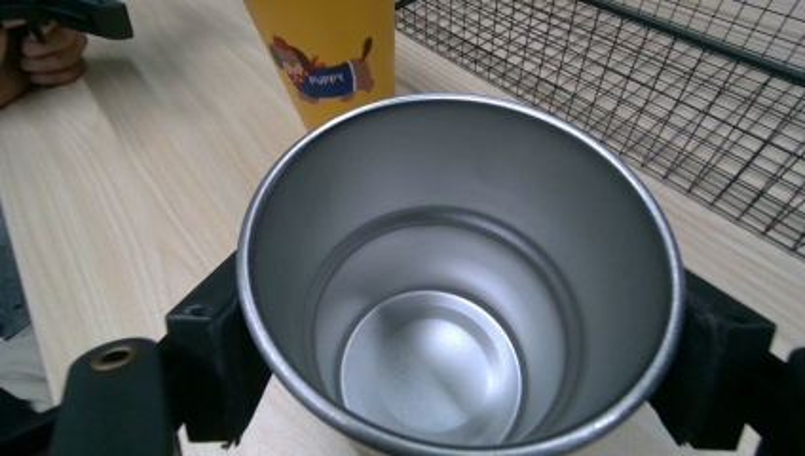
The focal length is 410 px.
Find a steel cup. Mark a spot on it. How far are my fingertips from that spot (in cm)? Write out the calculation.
Where the fingertips would meet: pixel (434, 259), depth ≈ 11.2 cm
Steel cup: pixel (456, 285), depth ≈ 12.6 cm
Ahead = object depth - fingertip depth = 12.6 - 11.2 = 1.4 cm
Right of the fingertips ≈ 0.8 cm
Down from the fingertips ≈ 0.9 cm
Distance = √(ahead² + right² + down²) = √(1.4² + 0.8² + 0.9²) = 1.8 cm
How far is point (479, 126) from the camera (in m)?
0.093
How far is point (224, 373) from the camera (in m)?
0.067
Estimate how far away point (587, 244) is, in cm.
9.0
